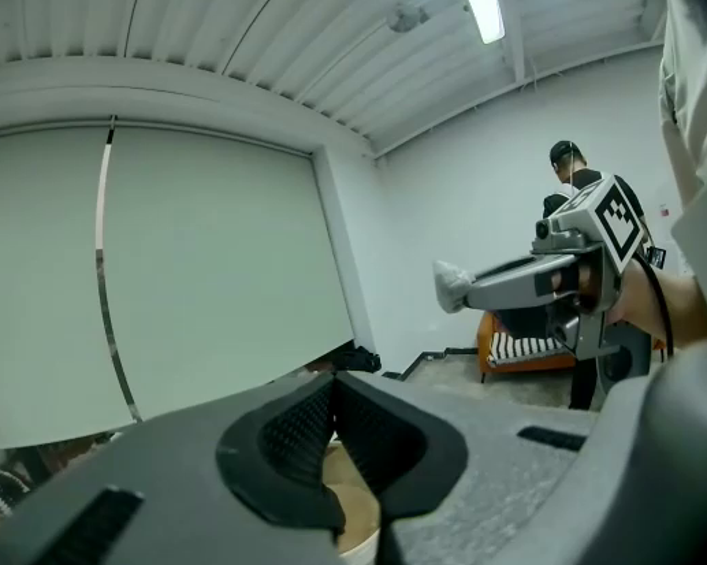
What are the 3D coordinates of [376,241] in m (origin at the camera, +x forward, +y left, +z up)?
(2.267, -0.262, 0.454)

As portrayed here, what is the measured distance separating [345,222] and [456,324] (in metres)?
1.852

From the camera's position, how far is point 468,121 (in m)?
1.949

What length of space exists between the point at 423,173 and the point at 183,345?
116.72 inches

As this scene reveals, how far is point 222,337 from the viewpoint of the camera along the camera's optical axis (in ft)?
3.716

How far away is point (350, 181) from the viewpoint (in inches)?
82.82

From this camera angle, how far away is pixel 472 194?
84.47 inches

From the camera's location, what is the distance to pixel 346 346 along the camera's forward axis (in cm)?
204.6

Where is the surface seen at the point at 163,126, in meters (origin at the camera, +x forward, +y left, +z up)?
(0.866, 1.316, 1.107)

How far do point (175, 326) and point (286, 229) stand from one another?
43.67 inches

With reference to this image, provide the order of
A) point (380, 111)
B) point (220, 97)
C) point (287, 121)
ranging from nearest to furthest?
1. point (220, 97)
2. point (287, 121)
3. point (380, 111)

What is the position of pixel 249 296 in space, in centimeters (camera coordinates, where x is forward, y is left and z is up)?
(131.9, 71.7, -10.1)

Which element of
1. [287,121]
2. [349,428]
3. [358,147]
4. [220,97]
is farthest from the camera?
[358,147]

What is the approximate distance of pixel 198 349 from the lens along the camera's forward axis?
1009 millimetres

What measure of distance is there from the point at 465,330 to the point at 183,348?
280.4 cm

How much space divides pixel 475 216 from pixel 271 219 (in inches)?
85.97

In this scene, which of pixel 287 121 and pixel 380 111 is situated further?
pixel 380 111

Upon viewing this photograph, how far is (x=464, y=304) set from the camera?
0.624 feet

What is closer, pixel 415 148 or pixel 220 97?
pixel 220 97

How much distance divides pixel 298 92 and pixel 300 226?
129.9cm

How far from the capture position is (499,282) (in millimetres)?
162

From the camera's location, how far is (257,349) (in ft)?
4.273

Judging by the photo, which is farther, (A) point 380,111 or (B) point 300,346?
(A) point 380,111
